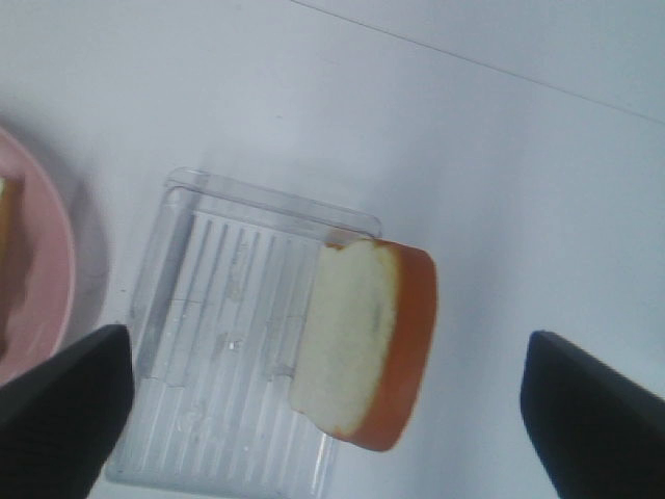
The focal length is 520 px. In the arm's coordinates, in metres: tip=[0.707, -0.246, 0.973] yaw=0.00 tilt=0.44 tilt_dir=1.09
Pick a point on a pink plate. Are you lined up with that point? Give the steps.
Pink plate: at (37, 267)
Where the gripper would land: (250, 285)
Offset right in the image ≈ -0.126 m
Offset up in the image ≈ 0.013 m
Image right, in the arm's axes = (cos(yaw), sin(yaw)) = (cos(0.00), sin(0.00)) = (1.000, 0.000)
Image up, in the arm's axes = (-sin(yaw), cos(yaw)) = (0.000, 1.000)
Move = offset right × image right + offset up × image up = -0.126 × (1.000, 0.000) + 0.013 × (0.000, 1.000) = (-0.126, 0.013) m
Goal = tip + move = (0.707, -0.246) + (-0.126, 0.013) = (0.581, -0.233) m
Distance to move = √((-0.126)² + 0.013²) = 0.127 m
Lined up (within 0.02 m)? 0.127 ≥ 0.02, so no
